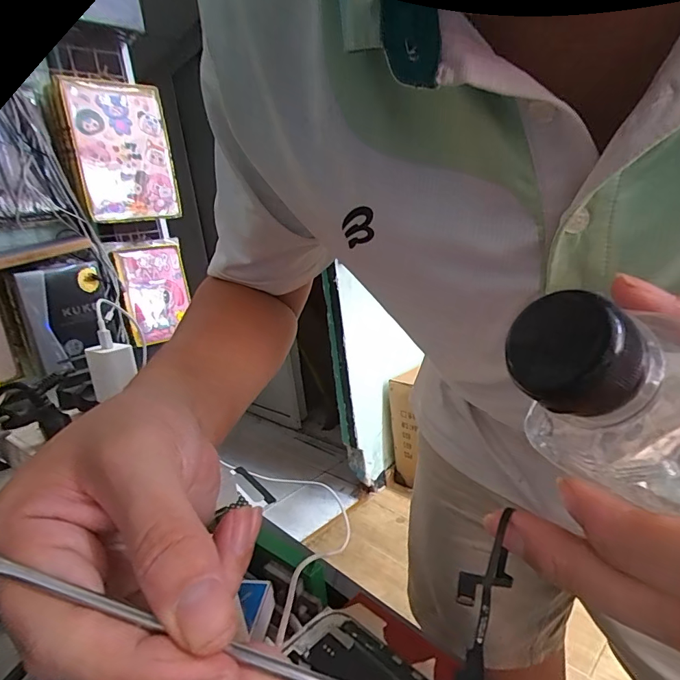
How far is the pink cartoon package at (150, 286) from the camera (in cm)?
104.2
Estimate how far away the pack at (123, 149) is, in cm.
91.6
